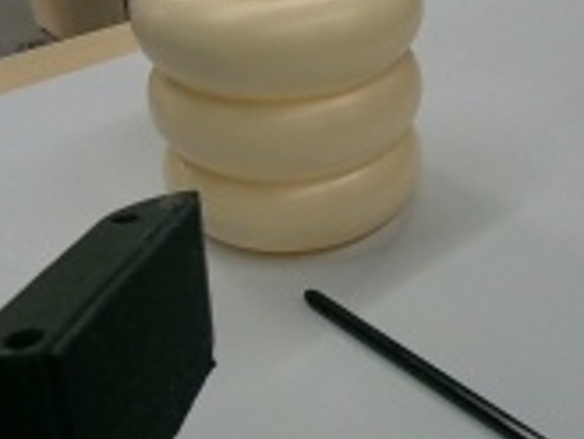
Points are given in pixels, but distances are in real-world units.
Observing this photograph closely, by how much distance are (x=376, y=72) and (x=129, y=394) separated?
0.196m

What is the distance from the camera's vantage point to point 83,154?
1.212ft

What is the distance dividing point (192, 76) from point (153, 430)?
18.3 centimetres

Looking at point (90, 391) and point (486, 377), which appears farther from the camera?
point (486, 377)

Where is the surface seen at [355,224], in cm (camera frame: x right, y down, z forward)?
(2.4, 0.2, 28.5)

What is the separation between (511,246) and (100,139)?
199mm

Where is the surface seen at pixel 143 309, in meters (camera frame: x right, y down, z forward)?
(-0.015, 0.009, 0.086)

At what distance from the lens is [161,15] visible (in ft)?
0.844

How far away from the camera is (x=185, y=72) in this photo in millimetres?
257

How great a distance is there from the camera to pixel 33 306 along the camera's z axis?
0.256ft

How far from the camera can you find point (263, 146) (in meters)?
0.263

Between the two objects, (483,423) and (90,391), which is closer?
(90,391)

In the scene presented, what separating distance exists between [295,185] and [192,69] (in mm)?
53

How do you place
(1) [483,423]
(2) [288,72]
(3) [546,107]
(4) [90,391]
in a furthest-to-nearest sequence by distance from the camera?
(3) [546,107] → (2) [288,72] → (1) [483,423] → (4) [90,391]

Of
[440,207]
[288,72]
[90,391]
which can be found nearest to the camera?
[90,391]

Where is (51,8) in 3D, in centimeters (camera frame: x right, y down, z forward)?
(-62.4, -56.2, 216.0)

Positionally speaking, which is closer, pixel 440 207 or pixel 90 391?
pixel 90 391

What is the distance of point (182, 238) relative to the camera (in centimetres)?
9.5

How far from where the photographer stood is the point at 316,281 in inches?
11.08

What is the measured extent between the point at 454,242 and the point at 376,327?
55 mm

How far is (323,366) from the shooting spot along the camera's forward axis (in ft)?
0.816

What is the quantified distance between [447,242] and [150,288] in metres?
0.219

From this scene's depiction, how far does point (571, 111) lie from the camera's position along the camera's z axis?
367mm
